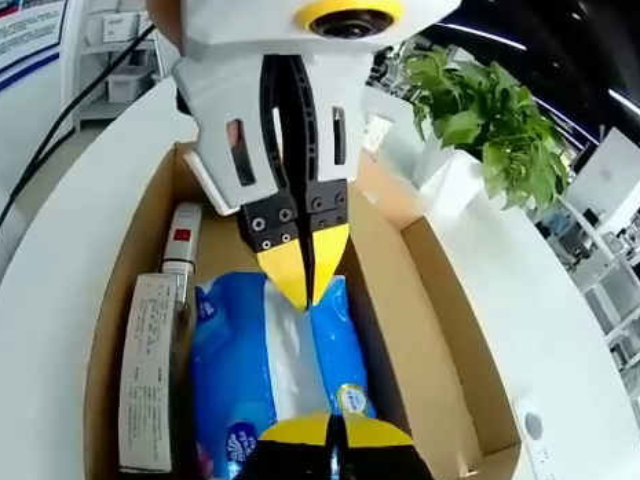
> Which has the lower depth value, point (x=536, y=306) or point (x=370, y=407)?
Point (x=370, y=407)
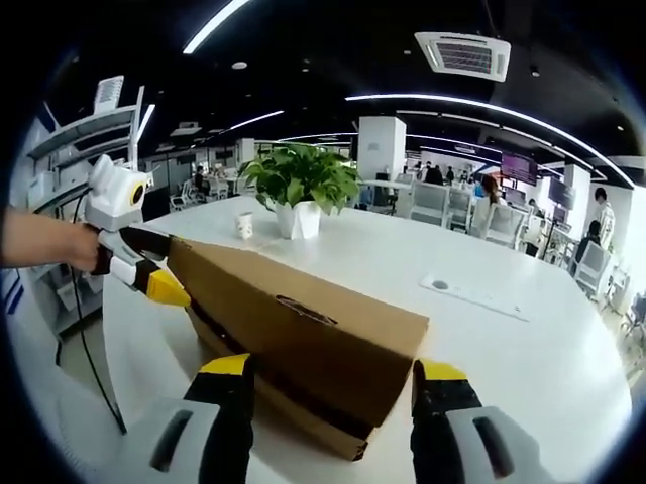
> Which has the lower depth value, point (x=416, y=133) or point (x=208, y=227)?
Point (x=208, y=227)
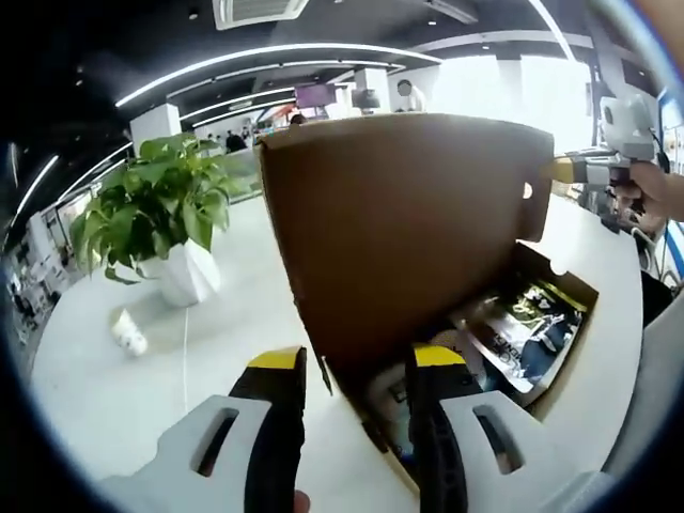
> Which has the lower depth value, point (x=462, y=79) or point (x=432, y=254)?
Point (x=432, y=254)
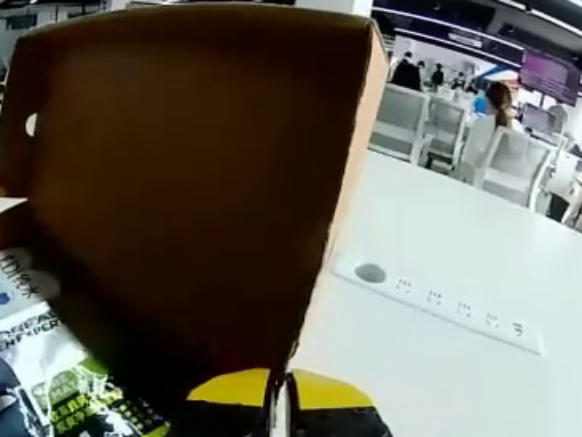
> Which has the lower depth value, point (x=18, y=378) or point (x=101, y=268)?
Point (x=18, y=378)
